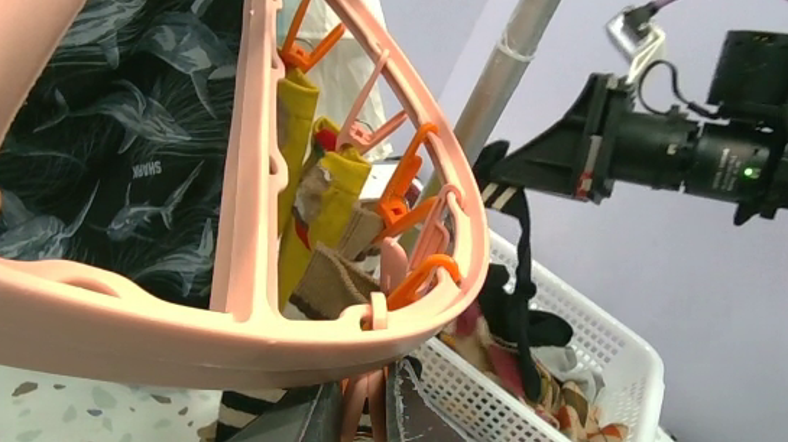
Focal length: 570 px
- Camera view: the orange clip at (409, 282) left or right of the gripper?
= right
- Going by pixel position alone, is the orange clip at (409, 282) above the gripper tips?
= yes
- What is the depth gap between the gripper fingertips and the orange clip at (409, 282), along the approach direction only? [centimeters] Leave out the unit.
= 3.4
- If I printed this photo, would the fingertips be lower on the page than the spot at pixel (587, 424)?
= no
